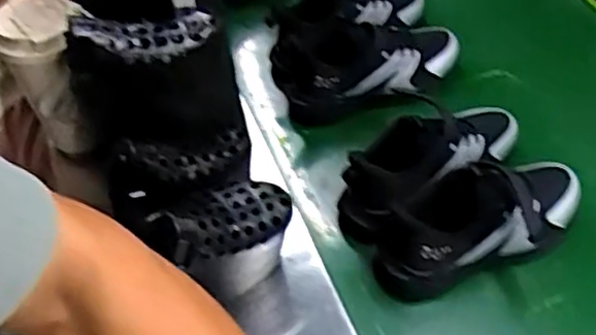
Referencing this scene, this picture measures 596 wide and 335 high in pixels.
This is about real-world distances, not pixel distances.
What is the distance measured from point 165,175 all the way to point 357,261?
0.769 feet

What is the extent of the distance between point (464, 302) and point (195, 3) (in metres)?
0.421

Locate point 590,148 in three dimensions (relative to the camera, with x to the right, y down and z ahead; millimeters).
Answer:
(373, -23, 837)

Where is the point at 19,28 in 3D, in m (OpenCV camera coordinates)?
(-0.278, -0.140, 0.714)

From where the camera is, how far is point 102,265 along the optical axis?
1.166 ft

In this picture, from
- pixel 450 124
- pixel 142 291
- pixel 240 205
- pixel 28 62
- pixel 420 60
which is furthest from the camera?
pixel 420 60

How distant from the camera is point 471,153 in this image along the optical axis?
0.769 metres

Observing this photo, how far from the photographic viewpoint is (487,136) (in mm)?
800

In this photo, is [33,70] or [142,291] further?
[33,70]

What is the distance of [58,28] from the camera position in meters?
0.708

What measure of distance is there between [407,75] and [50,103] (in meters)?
0.428

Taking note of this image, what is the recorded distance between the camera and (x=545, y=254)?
72.9cm

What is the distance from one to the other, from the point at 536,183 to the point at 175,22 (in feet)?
1.357

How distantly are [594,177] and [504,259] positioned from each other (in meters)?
0.174

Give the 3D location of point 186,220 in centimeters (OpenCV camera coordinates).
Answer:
(-9.1, 4.3, 57.8)

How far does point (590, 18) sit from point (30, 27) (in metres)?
0.774

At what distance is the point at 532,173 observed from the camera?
28.79 inches

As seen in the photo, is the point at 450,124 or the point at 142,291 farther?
the point at 450,124

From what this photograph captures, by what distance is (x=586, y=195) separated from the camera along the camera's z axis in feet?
2.564

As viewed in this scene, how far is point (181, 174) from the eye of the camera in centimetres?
67.2

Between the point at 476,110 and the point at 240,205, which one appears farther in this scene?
the point at 476,110

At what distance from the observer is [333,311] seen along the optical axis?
674 millimetres

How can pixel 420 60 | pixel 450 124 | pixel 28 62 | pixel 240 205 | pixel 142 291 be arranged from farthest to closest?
1. pixel 420 60
2. pixel 450 124
3. pixel 28 62
4. pixel 240 205
5. pixel 142 291
